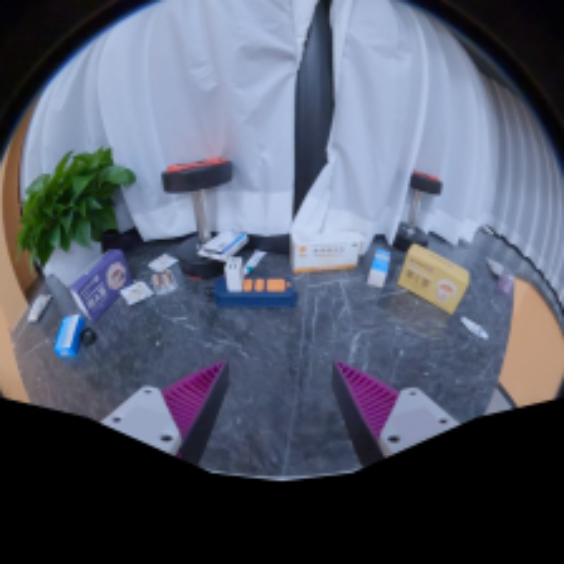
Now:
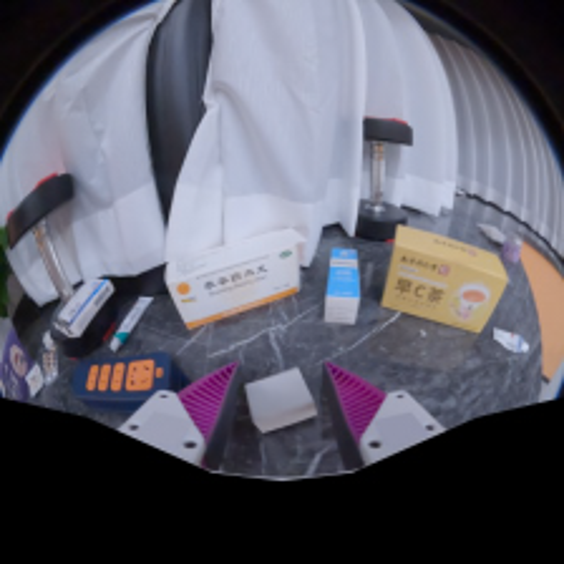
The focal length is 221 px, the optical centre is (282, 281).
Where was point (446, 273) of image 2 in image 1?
[431, 271]
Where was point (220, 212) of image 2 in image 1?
[324, 215]
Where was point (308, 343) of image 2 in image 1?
[358, 290]
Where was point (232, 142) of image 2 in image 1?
[339, 180]
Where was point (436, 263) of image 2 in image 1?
[427, 265]
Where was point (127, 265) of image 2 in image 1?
[262, 229]
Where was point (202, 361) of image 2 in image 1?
[304, 288]
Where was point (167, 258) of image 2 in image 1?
[291, 231]
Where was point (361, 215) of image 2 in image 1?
[398, 233]
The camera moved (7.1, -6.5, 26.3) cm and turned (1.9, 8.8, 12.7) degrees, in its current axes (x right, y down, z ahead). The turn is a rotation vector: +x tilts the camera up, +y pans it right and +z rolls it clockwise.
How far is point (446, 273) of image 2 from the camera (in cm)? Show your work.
Match in image 1: (431, 271)
Lens distortion: too large to triangulate
Depth by eye ≈ 20.4 cm
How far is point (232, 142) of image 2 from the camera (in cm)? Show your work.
Match in image 1: (339, 180)
Lens distortion: too large to triangulate
Depth by eye ≈ 23.4 cm
